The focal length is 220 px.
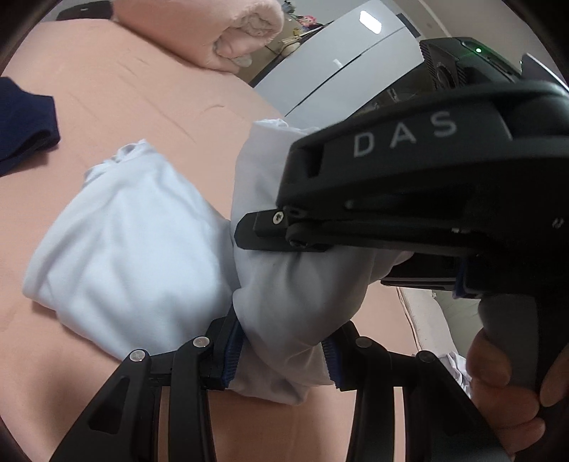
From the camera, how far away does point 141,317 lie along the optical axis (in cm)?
10.2

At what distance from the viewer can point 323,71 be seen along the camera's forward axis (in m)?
1.404

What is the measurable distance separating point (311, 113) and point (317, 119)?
0.079m

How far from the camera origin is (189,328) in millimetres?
116

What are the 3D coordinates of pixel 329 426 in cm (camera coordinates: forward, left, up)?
(15.5, -4.8, -18.5)

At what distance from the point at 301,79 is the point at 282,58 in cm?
26.0

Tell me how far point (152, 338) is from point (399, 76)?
2.304m

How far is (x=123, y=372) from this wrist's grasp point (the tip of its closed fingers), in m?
0.097

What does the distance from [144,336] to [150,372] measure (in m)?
0.048

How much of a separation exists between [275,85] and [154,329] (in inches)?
77.17

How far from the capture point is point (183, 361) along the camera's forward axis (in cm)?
7.0

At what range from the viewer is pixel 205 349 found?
0.264 feet

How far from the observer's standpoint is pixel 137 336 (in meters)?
0.100

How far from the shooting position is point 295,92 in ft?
5.067

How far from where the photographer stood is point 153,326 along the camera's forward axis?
4.15 inches

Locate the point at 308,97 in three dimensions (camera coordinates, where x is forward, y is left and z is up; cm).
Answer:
(157.1, -22.9, 124.7)

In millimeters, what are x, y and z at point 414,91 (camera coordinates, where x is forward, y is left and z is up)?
(1458, -1302, 1482)

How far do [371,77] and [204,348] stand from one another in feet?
7.085

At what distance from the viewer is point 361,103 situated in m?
1.582
